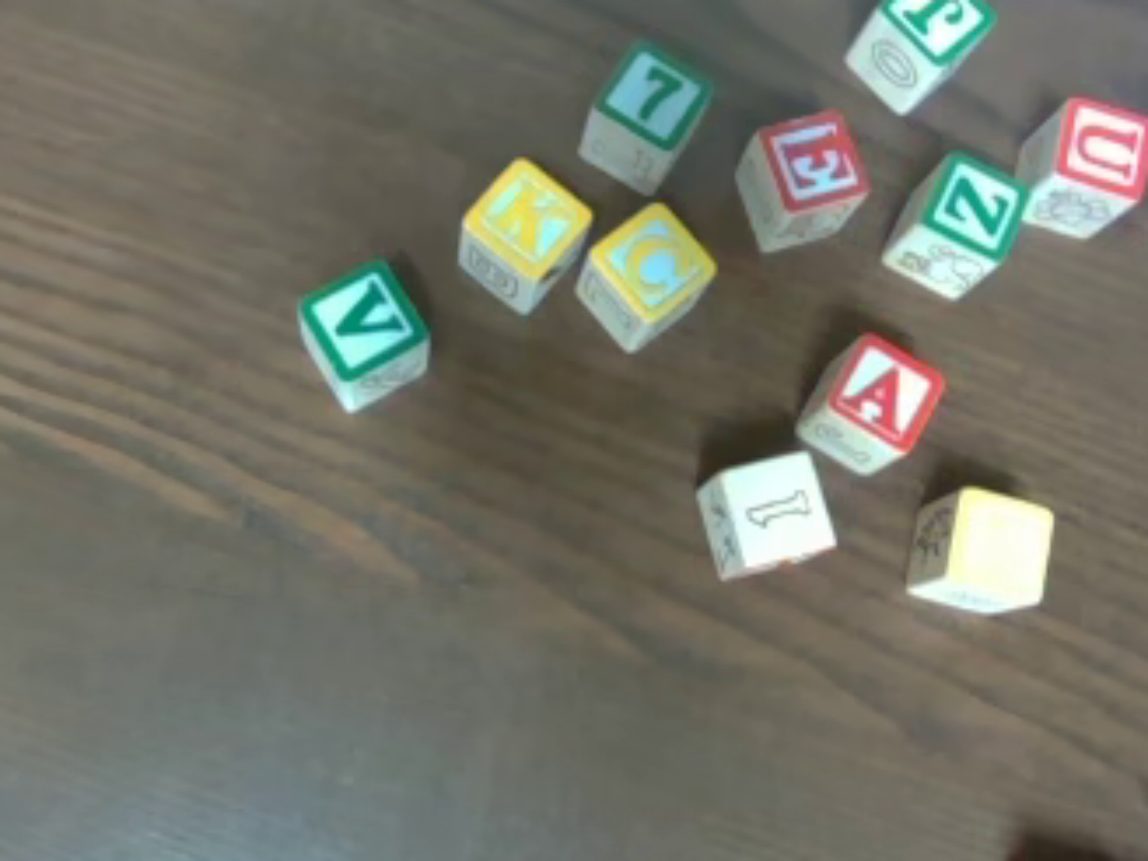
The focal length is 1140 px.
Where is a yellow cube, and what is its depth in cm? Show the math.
Location: (981, 530)
Edge pixels: (970, 611), (992, 491)
Size in the image = sqrt((992 - 970)^2 + (611 - 491)^2) = 122 px
Real size ≈ 3.8 cm
Depth = focal length * real size / size in the image = 1140 * 3.8 / 122 = 35.5 cm
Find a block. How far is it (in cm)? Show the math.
Location: (929, 29)
Edge pixels: (881, 3), (956, 72)
Size in the image = sqrt((956 - 881)^2 + (72 - 3)^2) = 102 px
Real size ≈ 3.3 cm
Depth = focal length * real size / size in the image = 1140 * 3.3 / 102 = 36.9 cm
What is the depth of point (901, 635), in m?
0.366
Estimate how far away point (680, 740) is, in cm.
35.5
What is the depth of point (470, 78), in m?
0.390
